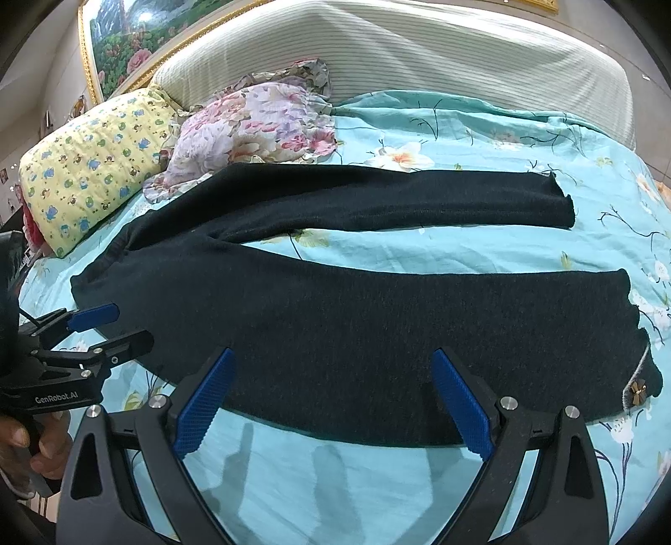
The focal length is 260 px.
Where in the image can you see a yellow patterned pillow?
(92, 167)

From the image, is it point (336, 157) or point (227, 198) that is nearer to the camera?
point (227, 198)

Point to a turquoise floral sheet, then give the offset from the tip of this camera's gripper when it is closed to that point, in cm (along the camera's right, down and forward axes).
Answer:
(419,482), offset (4.1, 6.3, -3.9)

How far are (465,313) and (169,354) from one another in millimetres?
229

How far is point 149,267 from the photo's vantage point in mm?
277

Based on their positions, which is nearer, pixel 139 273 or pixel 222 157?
pixel 139 273

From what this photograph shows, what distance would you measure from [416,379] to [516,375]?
59mm

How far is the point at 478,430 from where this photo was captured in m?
0.063

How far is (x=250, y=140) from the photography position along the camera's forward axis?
43.2 centimetres

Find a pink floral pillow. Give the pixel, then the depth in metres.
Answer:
(260,125), 0.426 metres

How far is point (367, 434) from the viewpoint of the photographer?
118mm

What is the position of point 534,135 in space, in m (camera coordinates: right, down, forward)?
(0.387, -0.272, 0.324)

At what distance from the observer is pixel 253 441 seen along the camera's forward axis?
5.08 inches

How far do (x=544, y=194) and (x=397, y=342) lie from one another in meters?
0.232

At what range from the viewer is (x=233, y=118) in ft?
1.438

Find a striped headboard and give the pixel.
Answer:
[419, 54]

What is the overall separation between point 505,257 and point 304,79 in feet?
1.761

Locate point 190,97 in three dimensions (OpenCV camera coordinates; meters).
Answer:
(-0.402, -0.504, 0.512)

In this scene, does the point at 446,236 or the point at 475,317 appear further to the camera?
the point at 446,236

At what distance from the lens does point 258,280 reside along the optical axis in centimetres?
22.0

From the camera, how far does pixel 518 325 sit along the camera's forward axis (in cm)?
12.4
